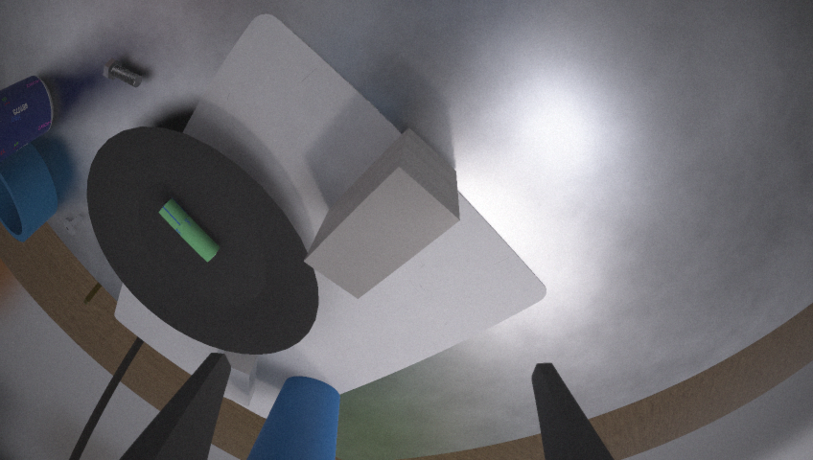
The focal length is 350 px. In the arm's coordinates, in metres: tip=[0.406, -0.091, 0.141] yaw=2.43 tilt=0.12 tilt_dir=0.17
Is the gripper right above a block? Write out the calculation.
Block: pixel (386, 216)
Going straight down, the gripper lands at: (398, 240)
Error right in the picture ≈ -0.005 m
Error up in the picture ≈ 0.013 m
Picture right, in the arm's axes = (cos(yaw), sin(yaw)) = (cos(2.43), sin(2.43)) = (-0.757, 0.653)
Picture up, in the arm's axes = (-sin(yaw), cos(yaw)) = (-0.653, -0.757)
Move = error right × picture right + error up × picture up = -0.005 × (-0.757, 0.653) + 0.013 × (-0.653, -0.757) = (-0.005, -0.013) m
Goal = tip + move = (0.406, -0.091) + (-0.005, -0.013) = (0.401, -0.104) m
Length of the move = √((-0.005)² + (-0.013)²) = 0.014 m
Lined up (within 0.02 m)? 0.014 < 0.02, so yes
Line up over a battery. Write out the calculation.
Battery: pixel (189, 229)
Going straight down, the gripper lands at: (398, 240)
Error right in the picture ≈ -0.146 m
Error up in the picture ≈ -0.025 m (measured parallel to the ground, though from here the point appears above the landing spot)
Picture right, in the arm's axes = (cos(yaw), sin(yaw)) = (cos(2.43), sin(2.43)) = (-0.757, 0.653)
Picture up, in the arm's axes = (-sin(yaw), cos(yaw)) = (-0.653, -0.757)
Move = error right × picture right + error up × picture up = -0.146 × (-0.757, 0.653) + (-0.025) × (-0.653, -0.757) = (0.127, -0.076) m
Goal = tip + move = (0.406, -0.091) + (0.127, -0.076) = (0.533, -0.167) m
Length of the move = √(0.127² + (-0.076)²) = 0.148 m
Lined up to begin with (within 0.02 m)? 0.148 ≥ 0.02, so no
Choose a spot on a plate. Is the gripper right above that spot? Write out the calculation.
Plate: pixel (232, 211)
Going straight down, the gripper lands at: (398, 240)
Error right in the picture ≈ -0.113 m
Error up in the picture ≈ -0.016 m (measured parallel to the ground, though from here the point appears above the landing spot)
Picture right, in the arm's axes = (cos(yaw), sin(yaw)) = (cos(2.43), sin(2.43)) = (-0.757, 0.653)
Picture up, in the arm's axes = (-sin(yaw), cos(yaw)) = (-0.653, -0.757)
Move = error right × picture right + error up × picture up = -0.113 × (-0.757, 0.653) + (-0.016) × (-0.653, -0.757) = (0.096, -0.062) m
Goal = tip + move = (0.406, -0.091) + (0.096, -0.062) = (0.502, -0.153) m
Length of the move = √(0.096² + (-0.062)²) = 0.114 m
Lined up (within 0.02 m)? 0.114 ≥ 0.02, so no
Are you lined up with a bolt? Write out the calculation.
Bolt: pixel (121, 73)
Going straight down, the gripper lands at: (398, 240)
Error right in the picture ≈ -0.175 m
Error up in the picture ≈ 0.085 m
Picture right, in the arm's axes = (cos(yaw), sin(yaw)) = (cos(2.43), sin(2.43)) = (-0.757, 0.653)
Picture up, in the arm's axes = (-sin(yaw), cos(yaw)) = (-0.653, -0.757)
Move = error right × picture right + error up × picture up = -0.175 × (-0.757, 0.653) + 0.085 × (-0.653, -0.757) = (0.077, -0.179) m
Goal = tip + move = (0.406, -0.091) + (0.077, -0.179) = (0.483, -0.270) m
Length of the move = √(0.077² + (-0.179)²) = 0.195 m
Lined up (within 0.02 m)? 0.195 ≥ 0.02, so no
